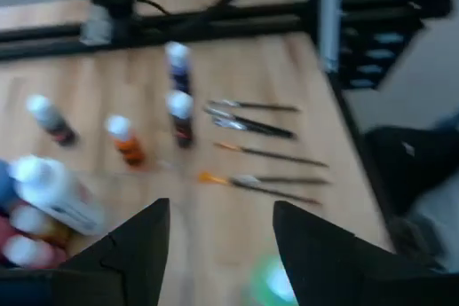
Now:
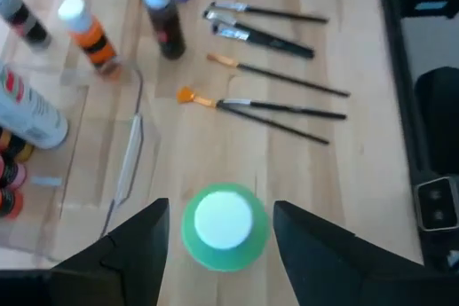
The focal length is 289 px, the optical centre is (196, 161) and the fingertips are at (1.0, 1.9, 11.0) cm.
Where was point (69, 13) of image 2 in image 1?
[117, 129]
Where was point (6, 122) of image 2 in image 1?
[73, 221]
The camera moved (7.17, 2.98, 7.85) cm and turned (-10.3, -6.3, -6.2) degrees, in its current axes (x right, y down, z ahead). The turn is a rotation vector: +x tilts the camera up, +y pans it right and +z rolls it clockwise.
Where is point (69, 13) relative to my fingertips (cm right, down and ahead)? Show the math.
Same point in image 1: (117, 129)
Lens distortion: small
Without the rotation = (117, 129) rotated by (10.3, 6.3, 6.2) degrees = (155, 69)
Disparity in x = 155 - 69 = 86 px
Pixels from centre = 155 - 196 = -41 px
Depth = (focal length · move right - pixels from centre · move ahead) / disparity = (289 · 7.17 - (-41) · 7.85) / 86 = (2072.13 - (-321.85)) / 86 = 2393.98 / 86 = 27.8 cm
Right of the camera ≈ -12.3 cm
Down from the camera ≈ -14.4 cm
Offset = (right, down, depth) - fingertips = (-12.3, -14.4, 27.8) - (1.0, 1.9, 11.0) = (-13.3, -16.3, 16.8) cm
Between the fingers? no
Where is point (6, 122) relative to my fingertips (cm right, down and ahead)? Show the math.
Same point in image 1: (73, 221)
Lens distortion: small
Without the rotation = (73, 221) rotated by (10.3, 6.3, 6.2) degrees = (108, 156)
Disparity in x = 108 - 6 = 102 px
Pixels from centre = 108 - 196 = -88 px
Depth = (focal length · move right - pixels from centre · move ahead) / disparity = (289 · 7.17 - (-88) · 7.85) / 102 = (2072.13 - (-690.8)) / 102 = 2762.93 / 102 = 27.1 cm
Right of the camera ≈ -18.0 cm
Down from the camera ≈ -3.7 cm
Offset = (right, down, depth) - fingertips = (-18.0, -3.7, 27.1) - (1.0, 1.9, 11.0) = (-19.0, -5.6, 16.1) cm
Between the fingers? no
